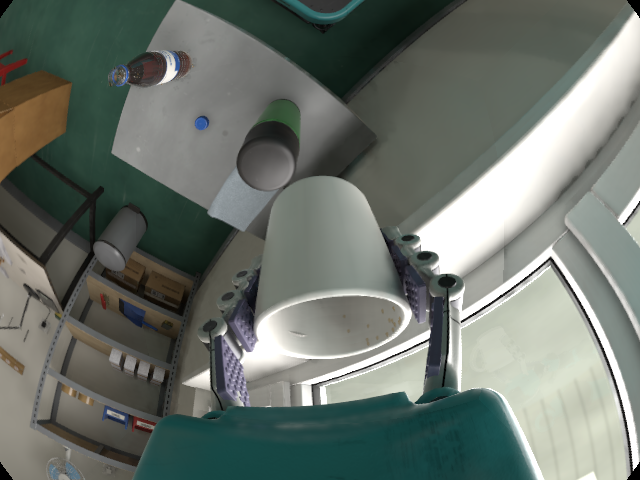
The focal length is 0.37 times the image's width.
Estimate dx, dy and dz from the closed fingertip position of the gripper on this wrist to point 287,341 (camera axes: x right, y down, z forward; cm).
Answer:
(-2.4, 4.5, -1.6)

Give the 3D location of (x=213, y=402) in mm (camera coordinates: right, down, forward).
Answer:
(-36, 56, 61)

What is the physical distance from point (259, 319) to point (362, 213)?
0.258 feet

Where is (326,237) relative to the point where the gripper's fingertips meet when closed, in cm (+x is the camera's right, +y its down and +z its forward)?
(-0.1, -1.7, -4.3)

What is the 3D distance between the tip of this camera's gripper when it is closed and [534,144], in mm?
256

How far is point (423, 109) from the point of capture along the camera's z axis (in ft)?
1.392

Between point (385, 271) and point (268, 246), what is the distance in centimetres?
6.3

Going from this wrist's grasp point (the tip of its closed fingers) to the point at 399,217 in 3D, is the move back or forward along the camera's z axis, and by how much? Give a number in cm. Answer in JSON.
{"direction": "forward", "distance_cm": 20.4}

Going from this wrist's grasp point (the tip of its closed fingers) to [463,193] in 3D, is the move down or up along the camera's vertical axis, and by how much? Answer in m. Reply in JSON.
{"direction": "up", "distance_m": 0.064}

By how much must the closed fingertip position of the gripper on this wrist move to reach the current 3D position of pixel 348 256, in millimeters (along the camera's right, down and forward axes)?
(8, -9, -51)

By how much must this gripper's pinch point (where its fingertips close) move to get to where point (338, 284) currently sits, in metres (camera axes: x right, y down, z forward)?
(0.003, 0.000, -0.062)

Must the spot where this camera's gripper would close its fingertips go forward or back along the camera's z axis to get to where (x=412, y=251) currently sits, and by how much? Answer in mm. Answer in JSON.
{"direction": "back", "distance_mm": 32}

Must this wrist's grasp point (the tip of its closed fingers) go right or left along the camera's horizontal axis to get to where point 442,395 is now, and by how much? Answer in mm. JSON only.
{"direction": "right", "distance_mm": 26}

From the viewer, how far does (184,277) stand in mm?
1530

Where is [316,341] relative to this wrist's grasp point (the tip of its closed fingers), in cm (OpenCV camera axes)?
(-0.6, 5.0, -0.6)

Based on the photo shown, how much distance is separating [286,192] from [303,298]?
0.279 feet

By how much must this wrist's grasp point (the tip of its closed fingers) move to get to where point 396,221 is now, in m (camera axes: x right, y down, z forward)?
(0.116, -0.045, 0.205)

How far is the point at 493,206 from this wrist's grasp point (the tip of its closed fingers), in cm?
21.5

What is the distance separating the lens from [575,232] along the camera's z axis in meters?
0.168

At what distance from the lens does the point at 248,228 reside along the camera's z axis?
0.636 meters
